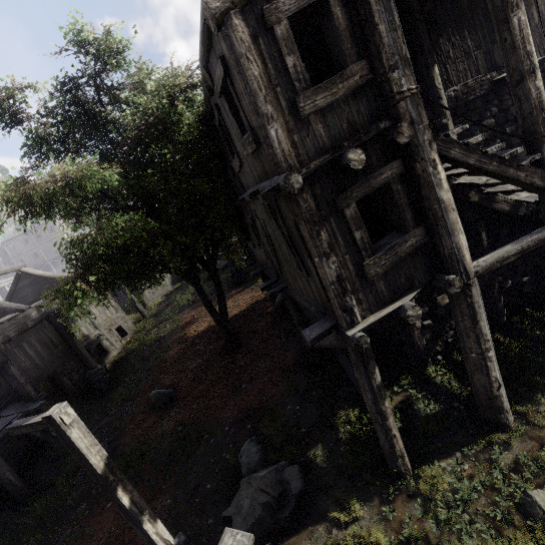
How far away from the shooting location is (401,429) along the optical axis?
7375 millimetres

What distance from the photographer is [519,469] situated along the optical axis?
5.76 m

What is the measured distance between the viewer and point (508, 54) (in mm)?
5534

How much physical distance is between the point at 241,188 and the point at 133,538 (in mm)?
9761

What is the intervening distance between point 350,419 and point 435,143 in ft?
21.8

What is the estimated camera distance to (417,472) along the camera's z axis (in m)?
6.37

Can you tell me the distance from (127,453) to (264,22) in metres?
12.7

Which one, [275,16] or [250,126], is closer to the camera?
[275,16]

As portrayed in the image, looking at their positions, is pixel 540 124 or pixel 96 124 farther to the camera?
pixel 96 124

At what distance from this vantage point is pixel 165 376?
50.2 feet

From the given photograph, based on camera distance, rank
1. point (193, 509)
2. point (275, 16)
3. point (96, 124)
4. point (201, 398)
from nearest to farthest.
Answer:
point (275, 16), point (193, 509), point (96, 124), point (201, 398)

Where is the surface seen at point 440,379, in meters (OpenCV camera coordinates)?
(4.31, 2.75, 8.15)

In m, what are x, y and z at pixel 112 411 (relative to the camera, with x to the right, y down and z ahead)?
(-7.09, 6.17, 14.04)

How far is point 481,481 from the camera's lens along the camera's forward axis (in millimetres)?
5779

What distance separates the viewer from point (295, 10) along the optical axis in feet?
15.5

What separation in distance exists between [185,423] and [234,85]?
10.7 meters

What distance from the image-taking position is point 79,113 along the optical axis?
30.9 feet

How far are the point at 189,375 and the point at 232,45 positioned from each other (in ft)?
42.4

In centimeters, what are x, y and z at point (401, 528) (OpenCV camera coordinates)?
(234, 466, 570)

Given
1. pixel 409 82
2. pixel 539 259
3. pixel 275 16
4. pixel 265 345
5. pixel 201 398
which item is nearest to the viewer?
pixel 275 16

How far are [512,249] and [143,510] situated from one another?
8266 mm

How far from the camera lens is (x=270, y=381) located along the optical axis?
11.3 metres

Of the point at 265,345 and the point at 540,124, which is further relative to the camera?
the point at 265,345
